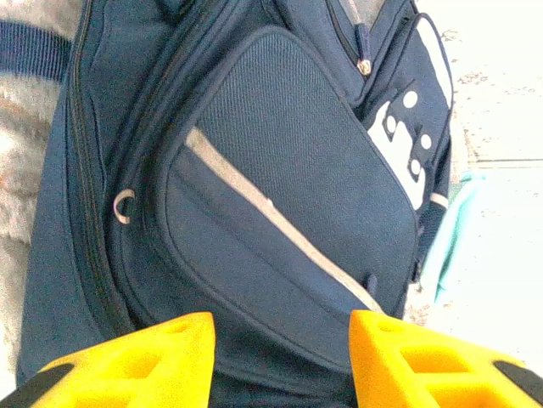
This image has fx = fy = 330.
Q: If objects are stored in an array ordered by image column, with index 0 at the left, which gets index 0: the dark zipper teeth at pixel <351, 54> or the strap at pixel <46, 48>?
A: The strap.
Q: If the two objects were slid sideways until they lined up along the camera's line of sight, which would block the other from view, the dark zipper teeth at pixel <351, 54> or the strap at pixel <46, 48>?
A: The strap.
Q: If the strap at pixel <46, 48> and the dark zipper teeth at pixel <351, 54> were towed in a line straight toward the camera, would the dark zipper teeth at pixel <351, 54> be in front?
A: No.
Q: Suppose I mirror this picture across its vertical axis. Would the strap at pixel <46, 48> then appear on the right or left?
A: Right.
